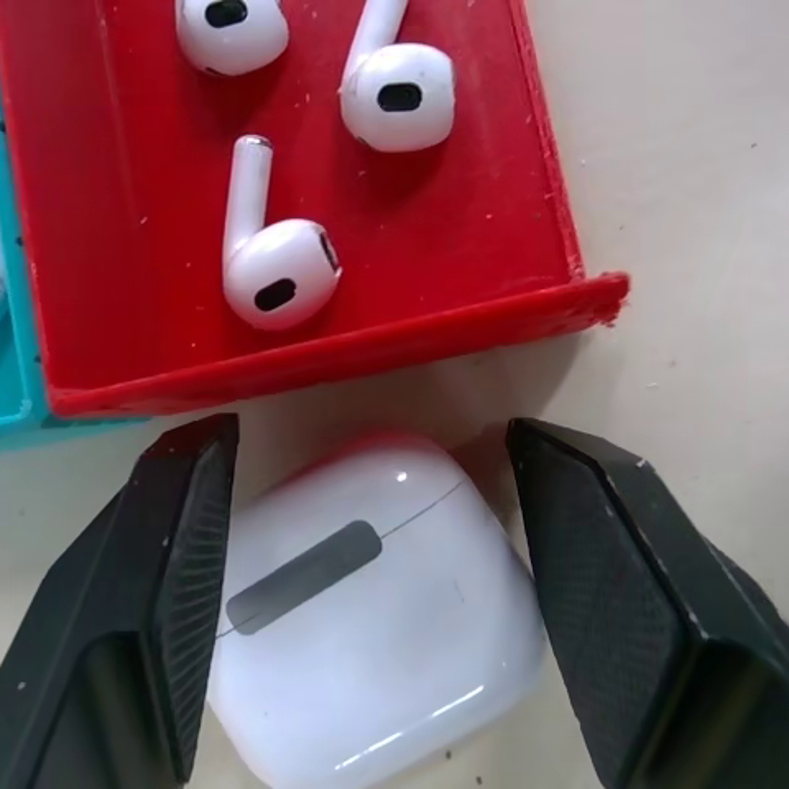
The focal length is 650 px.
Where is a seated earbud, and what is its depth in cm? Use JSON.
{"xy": [398, 86], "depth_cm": 9.3}
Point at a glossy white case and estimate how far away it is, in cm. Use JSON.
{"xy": [419, 648], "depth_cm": 8.9}
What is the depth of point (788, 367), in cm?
9.3
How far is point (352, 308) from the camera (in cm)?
10.5
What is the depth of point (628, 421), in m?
0.097
